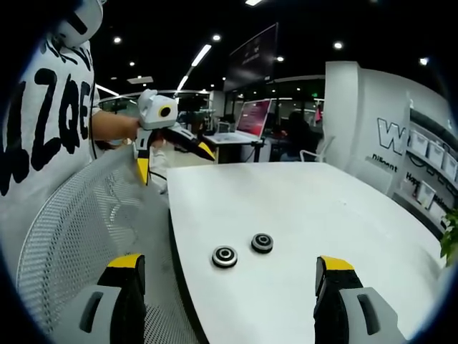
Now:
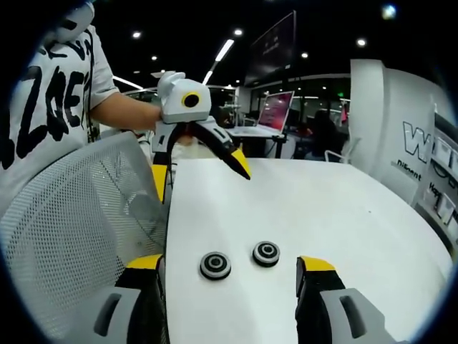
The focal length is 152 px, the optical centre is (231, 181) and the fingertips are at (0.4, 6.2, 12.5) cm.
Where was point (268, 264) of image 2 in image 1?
[265, 251]
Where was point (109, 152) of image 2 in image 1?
[117, 165]
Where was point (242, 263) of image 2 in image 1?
[244, 252]
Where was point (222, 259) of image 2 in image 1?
[230, 250]
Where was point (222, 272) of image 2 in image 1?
[231, 261]
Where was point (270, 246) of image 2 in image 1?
[265, 236]
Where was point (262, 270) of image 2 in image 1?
[261, 256]
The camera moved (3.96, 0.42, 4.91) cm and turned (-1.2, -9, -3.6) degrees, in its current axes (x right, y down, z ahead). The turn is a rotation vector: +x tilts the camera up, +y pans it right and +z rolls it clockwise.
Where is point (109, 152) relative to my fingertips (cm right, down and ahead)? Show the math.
Same point in image 1: (117, 165)
Lens distortion: too large to triangulate
Estimated depth: about 19.1 cm
Right of the camera: about -20.7 cm
Down from the camera: about -5.0 cm
From the fingertips = (right, down, depth) - fingertips = (-20.7, -5.0, 19.1) - (0.4, 6.2, 12.5) = (-21.1, -11.2, 6.6) cm
If I closed now, would that point be between the fingertips? no
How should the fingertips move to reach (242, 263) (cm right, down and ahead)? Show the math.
Same point in image 1: (244, 252)
Lens distortion: large, but it mostly cancels out here
With the camera's turn undone = (244, 252) rotated by (1.2, 9, 3.6) degrees = (264, 251)
Parallax in x = 264 - 242 = 22 px
Pixels from centre = 264 - 231 = 33 px
Depth = (focal length * move right - pixels from centre * move ahead) / parallax = (152 * 3.96 - 33 * 4.91) / 22 = (601.92 - 162.03) / 22 = 439.89 / 22 = 20.0 cm
Right of the camera: about 1.7 cm
Down from the camera: about 12.0 cm
From the fingertips = (right, down, depth) - fingertips = (1.7, 12.0, 20.0) - (0.4, 6.2, 12.5) = (1.3, 5.8, 7.5) cm
If I closed now, would that point be between the fingertips? no
